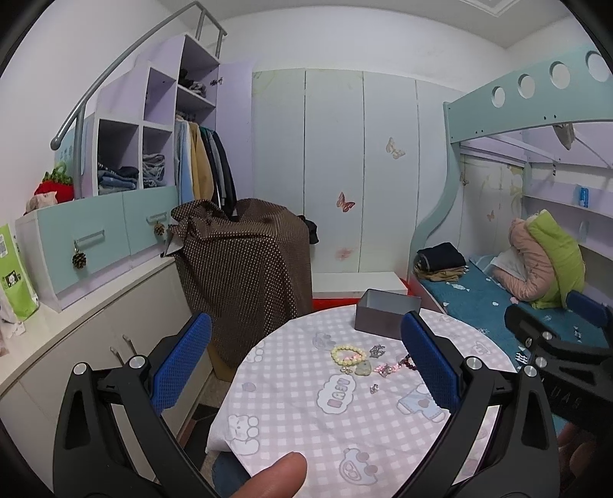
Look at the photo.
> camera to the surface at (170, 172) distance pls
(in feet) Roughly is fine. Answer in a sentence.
The surface at (170, 172) has a depth from the camera of 3 feet.
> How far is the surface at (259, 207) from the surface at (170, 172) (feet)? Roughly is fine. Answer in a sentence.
The surface at (259, 207) and the surface at (170, 172) are 2 feet apart.
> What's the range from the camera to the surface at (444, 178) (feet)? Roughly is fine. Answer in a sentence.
In this image, the depth of the surface at (444, 178) is roughly 5 feet.
